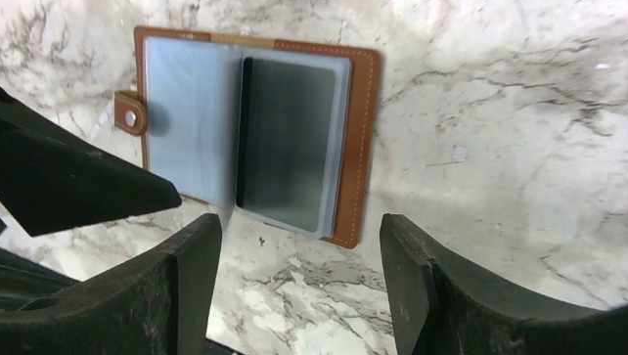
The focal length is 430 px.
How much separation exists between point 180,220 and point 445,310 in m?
0.245

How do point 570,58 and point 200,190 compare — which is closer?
point 570,58

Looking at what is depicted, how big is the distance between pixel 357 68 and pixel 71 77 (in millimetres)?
229

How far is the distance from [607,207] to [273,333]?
204 millimetres

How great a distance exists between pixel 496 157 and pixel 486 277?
0.110m

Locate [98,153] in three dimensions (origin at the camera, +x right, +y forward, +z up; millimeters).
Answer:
(-88, 174, 10)

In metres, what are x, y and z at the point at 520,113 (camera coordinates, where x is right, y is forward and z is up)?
(0.087, 0.176, 0.027)

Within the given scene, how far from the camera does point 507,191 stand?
187 millimetres

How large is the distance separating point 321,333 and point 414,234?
0.534 feet

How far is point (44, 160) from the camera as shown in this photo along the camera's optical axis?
171 mm

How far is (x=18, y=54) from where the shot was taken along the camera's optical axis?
1.105 ft

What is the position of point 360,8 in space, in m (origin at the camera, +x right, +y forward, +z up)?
(0.022, 0.197, 0.079)

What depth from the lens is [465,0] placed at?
175mm

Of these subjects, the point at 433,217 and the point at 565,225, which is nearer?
the point at 565,225

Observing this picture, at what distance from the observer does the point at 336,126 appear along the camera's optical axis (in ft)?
0.683

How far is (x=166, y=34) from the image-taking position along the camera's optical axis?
25.2cm

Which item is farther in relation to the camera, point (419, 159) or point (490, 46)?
point (419, 159)

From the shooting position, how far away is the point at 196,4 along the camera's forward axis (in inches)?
9.50

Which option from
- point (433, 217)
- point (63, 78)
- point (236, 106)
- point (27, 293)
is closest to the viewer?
point (27, 293)

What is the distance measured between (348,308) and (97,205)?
0.144m

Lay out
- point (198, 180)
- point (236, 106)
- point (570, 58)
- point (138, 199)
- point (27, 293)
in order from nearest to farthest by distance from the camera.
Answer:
point (27, 293), point (570, 58), point (138, 199), point (236, 106), point (198, 180)

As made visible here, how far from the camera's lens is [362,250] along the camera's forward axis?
0.755 ft

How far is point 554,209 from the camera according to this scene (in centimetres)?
17.9
